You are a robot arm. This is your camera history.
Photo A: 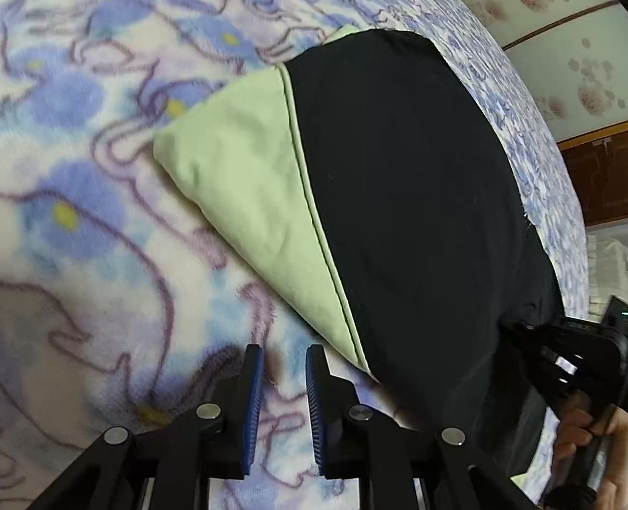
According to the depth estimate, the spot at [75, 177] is 11.3 cm from the camera.
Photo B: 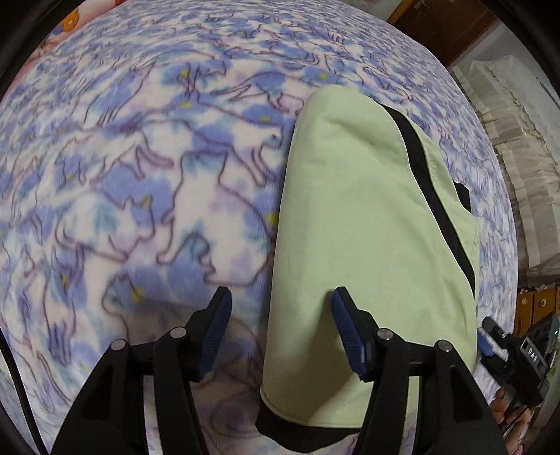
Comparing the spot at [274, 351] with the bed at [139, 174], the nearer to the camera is the spot at [274, 351].
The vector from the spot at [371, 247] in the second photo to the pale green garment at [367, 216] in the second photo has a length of 2.4 cm.
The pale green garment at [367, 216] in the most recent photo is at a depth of 16.0 cm.
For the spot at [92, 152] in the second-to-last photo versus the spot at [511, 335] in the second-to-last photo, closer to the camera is the spot at [92, 152] in the second-to-last photo.
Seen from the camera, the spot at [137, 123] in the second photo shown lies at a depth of 17.3 cm.
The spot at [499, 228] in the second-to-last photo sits 26.9 cm from the camera.
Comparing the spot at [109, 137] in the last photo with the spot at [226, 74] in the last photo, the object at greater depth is the spot at [226, 74] in the last photo.
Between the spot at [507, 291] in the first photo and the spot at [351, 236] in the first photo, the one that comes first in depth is the spot at [351, 236] in the first photo.
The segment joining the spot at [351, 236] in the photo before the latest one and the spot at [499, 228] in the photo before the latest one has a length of 20.0 cm.
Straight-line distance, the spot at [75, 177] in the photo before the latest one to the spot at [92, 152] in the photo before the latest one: 1.6 cm.
